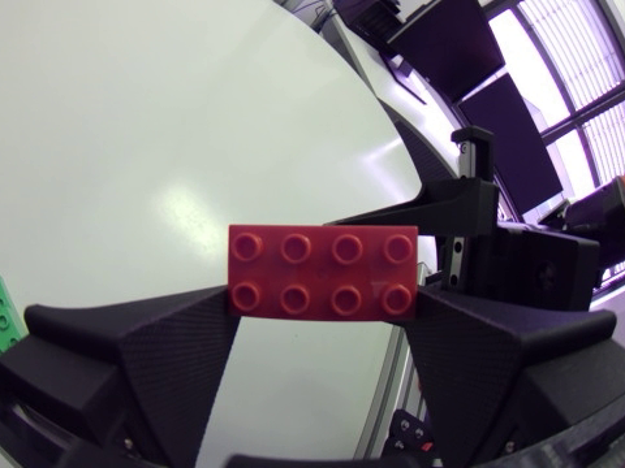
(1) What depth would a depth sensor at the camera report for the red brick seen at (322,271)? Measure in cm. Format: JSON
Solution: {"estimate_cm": 9.8}
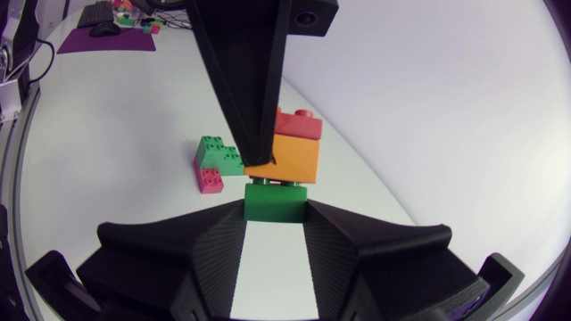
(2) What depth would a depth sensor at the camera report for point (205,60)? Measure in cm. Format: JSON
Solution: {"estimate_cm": 7.5}
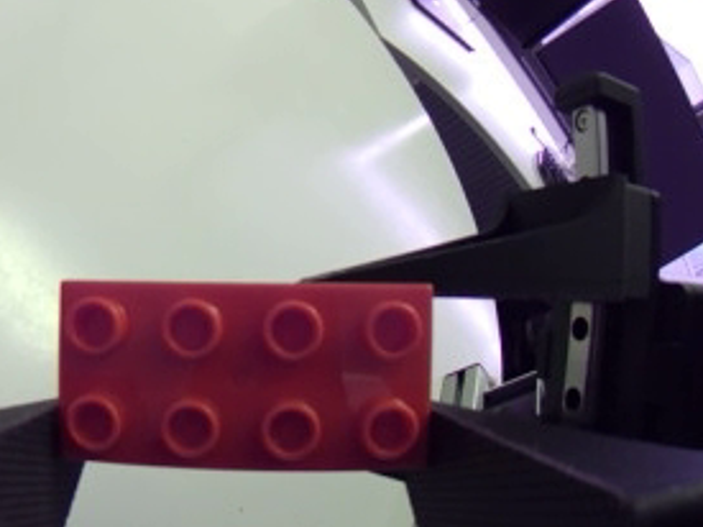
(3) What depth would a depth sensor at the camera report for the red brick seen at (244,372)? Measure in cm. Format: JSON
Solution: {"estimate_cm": 9.6}
